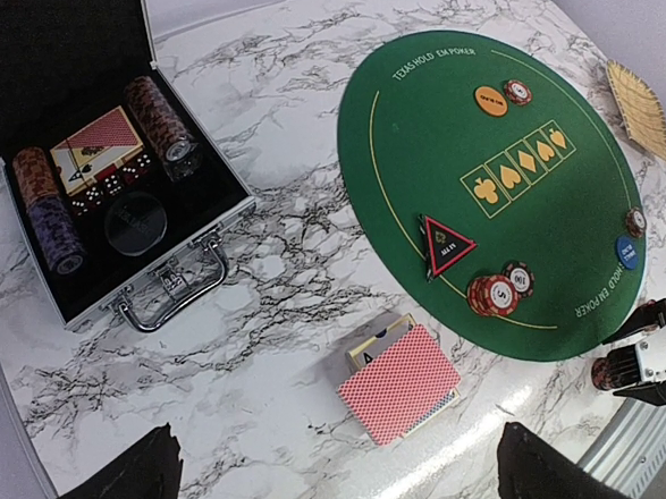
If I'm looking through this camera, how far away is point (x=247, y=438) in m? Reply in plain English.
Along the camera's viewing axis, point (x=247, y=438) is 0.291m out.

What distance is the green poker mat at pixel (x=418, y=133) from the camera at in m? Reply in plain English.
The estimated depth of the green poker mat at pixel (x=418, y=133) from the camera is 0.418m.

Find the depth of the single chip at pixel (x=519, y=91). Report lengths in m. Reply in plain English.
The z-distance from the camera to the single chip at pixel (x=519, y=91) is 0.470m.

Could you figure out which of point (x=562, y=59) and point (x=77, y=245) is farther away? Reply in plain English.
Of point (x=562, y=59) and point (x=77, y=245), the more remote from the camera is point (x=562, y=59).

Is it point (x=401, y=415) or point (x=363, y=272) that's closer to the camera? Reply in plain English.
Of point (x=401, y=415) and point (x=363, y=272), the lower depth value goes to point (x=401, y=415).

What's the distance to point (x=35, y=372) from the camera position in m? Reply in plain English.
The depth of point (x=35, y=372) is 0.273m.

